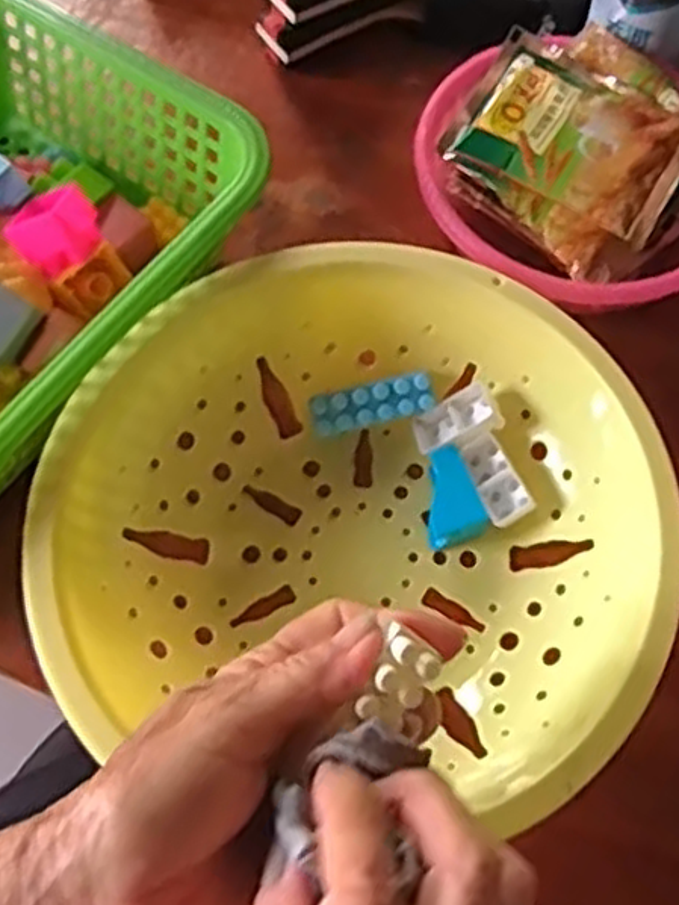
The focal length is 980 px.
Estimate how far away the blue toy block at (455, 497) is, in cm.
44.5
